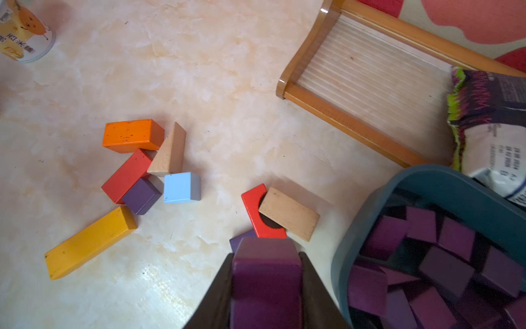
Estimate the straight-line distance from the gripper tips to the purple brick. Reply in plain English.
The straight-line distance between the gripper tips and the purple brick is 21 mm.
